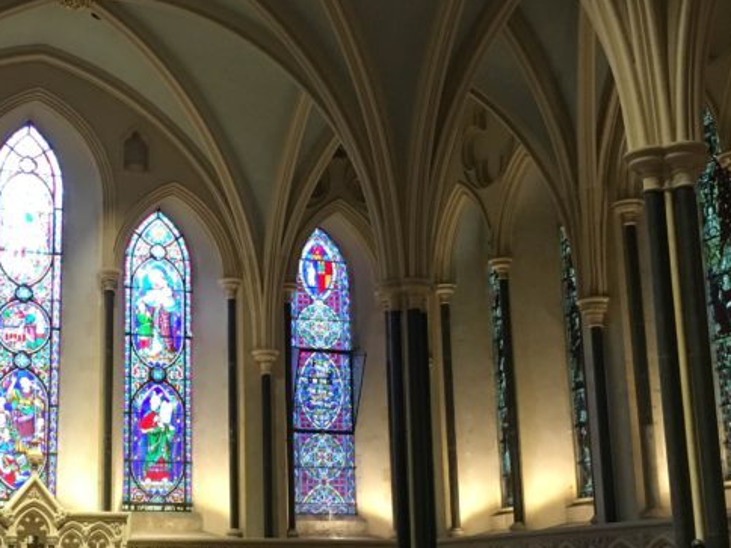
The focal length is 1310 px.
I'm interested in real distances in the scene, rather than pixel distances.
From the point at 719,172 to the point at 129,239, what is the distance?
9406 mm

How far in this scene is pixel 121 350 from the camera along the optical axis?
827 inches

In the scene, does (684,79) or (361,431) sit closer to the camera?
(684,79)

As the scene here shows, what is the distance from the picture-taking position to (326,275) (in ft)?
76.7

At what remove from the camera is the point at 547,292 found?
844 inches

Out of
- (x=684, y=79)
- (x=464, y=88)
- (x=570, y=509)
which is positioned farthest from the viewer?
(x=570, y=509)

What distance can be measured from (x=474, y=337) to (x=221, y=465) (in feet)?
16.1

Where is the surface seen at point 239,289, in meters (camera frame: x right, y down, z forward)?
(-2.13, 0.25, 22.03)

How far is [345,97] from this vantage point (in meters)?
17.3

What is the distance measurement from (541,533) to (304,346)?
5.37 metres

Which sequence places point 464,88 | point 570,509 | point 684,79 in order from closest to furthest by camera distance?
point 684,79 < point 464,88 < point 570,509

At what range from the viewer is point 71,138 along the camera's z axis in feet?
71.1

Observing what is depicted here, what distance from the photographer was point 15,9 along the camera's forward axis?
19.1 metres

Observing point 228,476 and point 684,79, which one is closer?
point 684,79

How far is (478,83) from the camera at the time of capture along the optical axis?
19623mm

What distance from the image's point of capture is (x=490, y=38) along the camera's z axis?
54.4ft

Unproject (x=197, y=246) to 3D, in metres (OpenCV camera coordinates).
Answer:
(-2.89, -0.47, 22.34)

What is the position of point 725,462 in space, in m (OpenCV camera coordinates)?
(4.54, 2.41, 17.30)

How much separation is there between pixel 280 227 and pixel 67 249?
358cm

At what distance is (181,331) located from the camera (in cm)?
2186

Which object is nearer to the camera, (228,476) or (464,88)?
(464,88)

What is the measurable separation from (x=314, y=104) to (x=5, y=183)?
569 centimetres

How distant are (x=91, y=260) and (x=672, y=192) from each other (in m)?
11.3
